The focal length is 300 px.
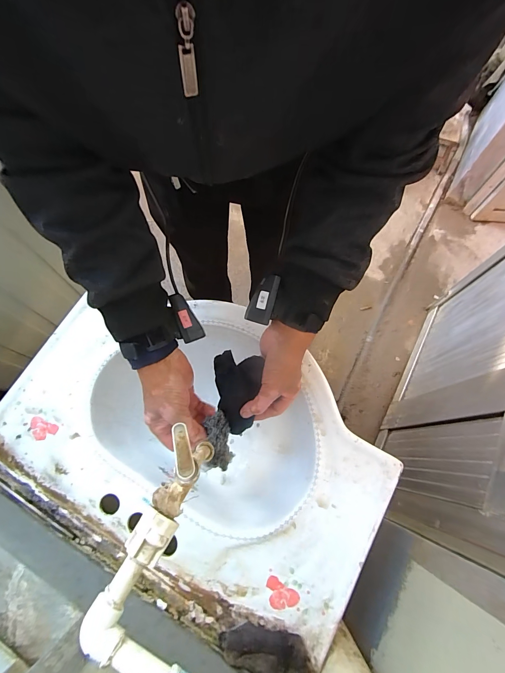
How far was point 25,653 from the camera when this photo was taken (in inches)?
12.67

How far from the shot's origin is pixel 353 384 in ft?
4.14

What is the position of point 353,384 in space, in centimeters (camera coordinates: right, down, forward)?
(41.8, 20.0, 126.1)

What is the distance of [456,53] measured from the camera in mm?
201

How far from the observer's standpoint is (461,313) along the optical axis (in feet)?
3.39

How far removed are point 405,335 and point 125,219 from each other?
4.104 ft

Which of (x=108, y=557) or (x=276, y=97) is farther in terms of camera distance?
(x=108, y=557)

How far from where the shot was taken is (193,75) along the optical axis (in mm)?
191

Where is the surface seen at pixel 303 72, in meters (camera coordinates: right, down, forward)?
(0.033, -0.172, 0.198)

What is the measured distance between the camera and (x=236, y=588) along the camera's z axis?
436mm

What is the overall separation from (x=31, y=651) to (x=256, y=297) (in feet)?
1.53

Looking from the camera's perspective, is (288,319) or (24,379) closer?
(288,319)

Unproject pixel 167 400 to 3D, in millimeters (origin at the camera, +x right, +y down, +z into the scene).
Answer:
(-110, 83, 393)

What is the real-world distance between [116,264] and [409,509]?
2.608 feet

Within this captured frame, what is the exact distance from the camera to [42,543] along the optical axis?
403 mm

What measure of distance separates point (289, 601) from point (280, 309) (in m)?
0.41

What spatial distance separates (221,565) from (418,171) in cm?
56.4

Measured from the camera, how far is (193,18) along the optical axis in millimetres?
167

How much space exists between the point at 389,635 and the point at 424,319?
1134mm

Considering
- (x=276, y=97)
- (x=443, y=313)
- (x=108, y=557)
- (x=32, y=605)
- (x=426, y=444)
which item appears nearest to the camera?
(x=276, y=97)

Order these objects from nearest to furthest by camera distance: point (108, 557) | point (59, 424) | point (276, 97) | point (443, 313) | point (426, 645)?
1. point (276, 97)
2. point (426, 645)
3. point (108, 557)
4. point (59, 424)
5. point (443, 313)

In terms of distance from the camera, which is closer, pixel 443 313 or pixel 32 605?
pixel 32 605

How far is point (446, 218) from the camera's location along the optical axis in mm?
1533
